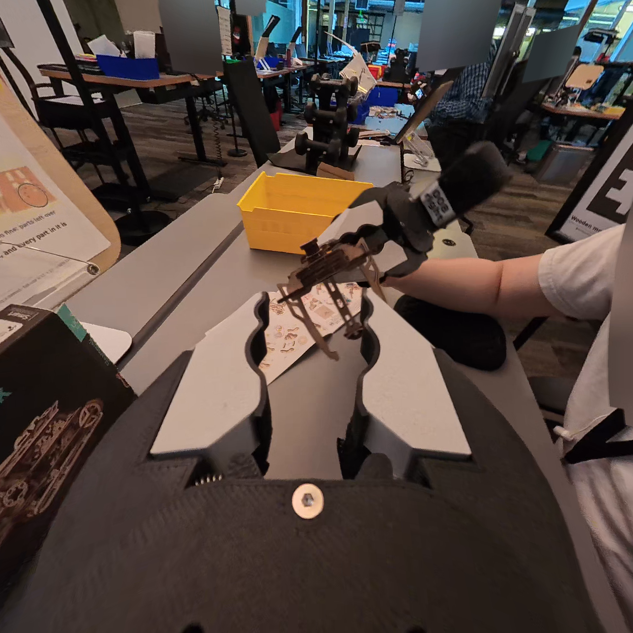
Query: Need the closer of the spot at pixel x=431, y=192 and the spot at pixel x=505, y=178 to the camera. Use a full sentence.
Result: Of the spot at pixel x=505, y=178 and the spot at pixel x=431, y=192, the one nearer the lens is the spot at pixel x=505, y=178.
Query: Need the closer of the spot at pixel x=469, y=453 and the spot at pixel x=424, y=177 to the camera. Use a full sentence.
Result: Of the spot at pixel x=424, y=177 and the spot at pixel x=469, y=453, the one nearer the lens is the spot at pixel x=469, y=453.
Query: Need the closer of the spot at pixel x=365, y=380 and the spot at pixel x=345, y=222 to the camera. Use a full sentence.
Result: Of the spot at pixel x=345, y=222 and the spot at pixel x=365, y=380, the one nearer the lens is the spot at pixel x=365, y=380.
Query: What's the range from the camera to the spot at pixel x=312, y=269 in cm? Use a full sentence.
Result: The spot at pixel x=312, y=269 has a depth from the camera of 16.6 cm.
Query: Estimate how far the spot at pixel x=505, y=178 lies from the spot at pixel x=345, y=222 in the physical scene. Give it in cm. Use a full sentence.
Result: Between the spot at pixel x=345, y=222 and the spot at pixel x=505, y=178, the distance is 13.5 cm.
Query: Any idea how far the spot at pixel x=365, y=380 is from the spot at pixel x=469, y=453 in cm? Use a full sentence.
Result: The Euclidean distance from the spot at pixel x=365, y=380 to the spot at pixel x=469, y=453 measures 3.1 cm.
